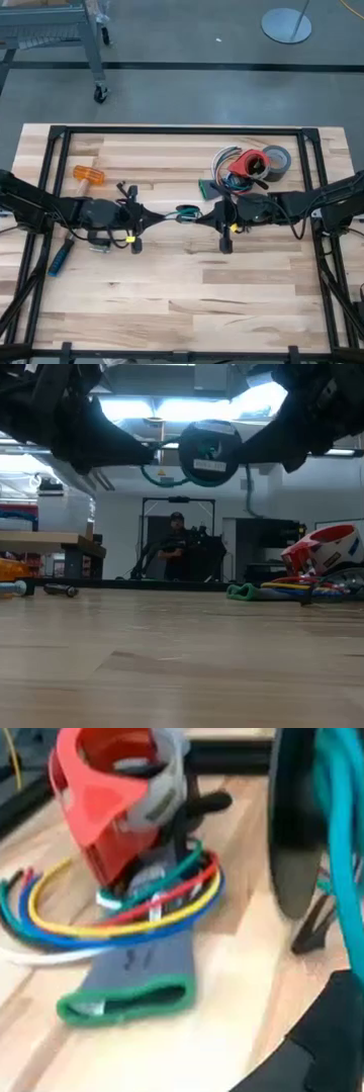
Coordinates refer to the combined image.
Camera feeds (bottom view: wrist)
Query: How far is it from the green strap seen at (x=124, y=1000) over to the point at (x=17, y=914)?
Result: 0.152 meters
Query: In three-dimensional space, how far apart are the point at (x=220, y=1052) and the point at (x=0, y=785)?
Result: 3.148 meters
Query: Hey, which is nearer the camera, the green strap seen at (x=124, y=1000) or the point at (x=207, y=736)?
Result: the green strap seen at (x=124, y=1000)
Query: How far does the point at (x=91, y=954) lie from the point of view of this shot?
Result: 0.383 meters
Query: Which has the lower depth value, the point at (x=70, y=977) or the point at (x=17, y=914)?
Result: the point at (x=70, y=977)
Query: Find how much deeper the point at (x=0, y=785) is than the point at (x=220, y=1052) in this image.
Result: 2.890 meters
